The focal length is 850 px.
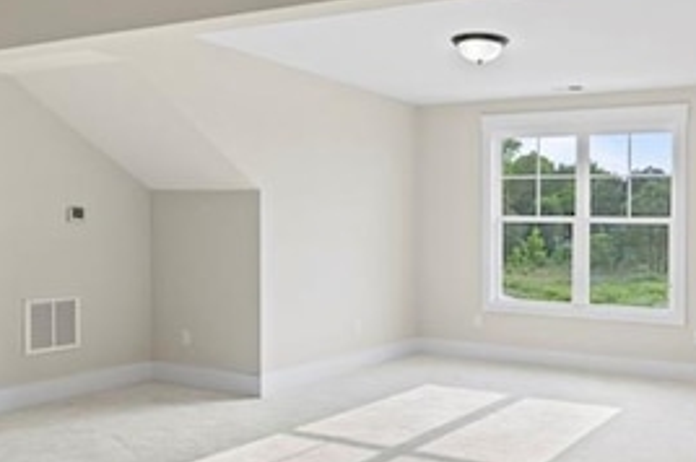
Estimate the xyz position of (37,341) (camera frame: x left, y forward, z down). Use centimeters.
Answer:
(215, 639, 80)

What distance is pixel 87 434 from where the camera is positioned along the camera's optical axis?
5432 millimetres

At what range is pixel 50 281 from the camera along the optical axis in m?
6.48

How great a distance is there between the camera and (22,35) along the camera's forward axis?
4.53m

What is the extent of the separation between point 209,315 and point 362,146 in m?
2.01

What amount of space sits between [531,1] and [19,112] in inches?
145

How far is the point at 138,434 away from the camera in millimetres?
5400

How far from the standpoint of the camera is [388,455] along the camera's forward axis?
15.6ft

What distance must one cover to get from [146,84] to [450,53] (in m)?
1.97

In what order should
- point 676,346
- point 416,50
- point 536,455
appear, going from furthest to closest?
point 676,346 > point 416,50 > point 536,455

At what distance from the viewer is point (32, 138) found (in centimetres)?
638

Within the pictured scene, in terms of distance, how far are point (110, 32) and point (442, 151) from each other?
457 centimetres

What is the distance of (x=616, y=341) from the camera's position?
719 cm

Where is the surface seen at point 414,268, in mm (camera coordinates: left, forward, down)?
(-672, 8388, 380)

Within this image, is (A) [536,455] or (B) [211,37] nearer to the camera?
(A) [536,455]

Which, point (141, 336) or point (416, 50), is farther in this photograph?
point (141, 336)

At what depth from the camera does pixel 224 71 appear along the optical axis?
240 inches

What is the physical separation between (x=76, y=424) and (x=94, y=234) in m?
1.65

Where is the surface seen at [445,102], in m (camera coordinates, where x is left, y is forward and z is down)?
(-0.95, 8.14, -1.20)

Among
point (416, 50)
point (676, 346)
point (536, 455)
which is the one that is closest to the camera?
point (536, 455)

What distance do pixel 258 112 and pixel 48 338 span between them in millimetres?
2211

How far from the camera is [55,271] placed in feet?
21.4
